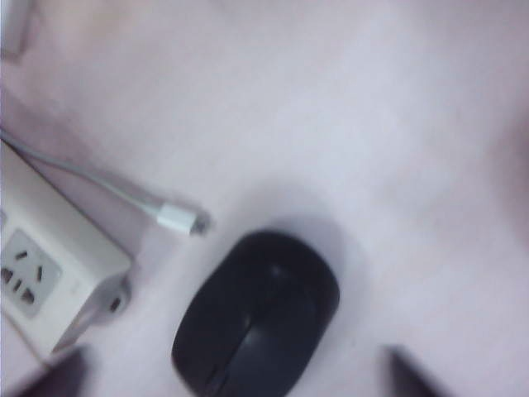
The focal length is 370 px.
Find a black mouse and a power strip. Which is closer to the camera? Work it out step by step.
Black mouse: at (257, 318), depth ~ 16.3 cm
Power strip: at (40, 282), depth ~ 19.1 cm
Depths: 16.3 < 19.1
Answer: black mouse
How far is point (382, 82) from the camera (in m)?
0.178
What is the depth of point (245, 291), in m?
0.167
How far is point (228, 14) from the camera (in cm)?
19.5
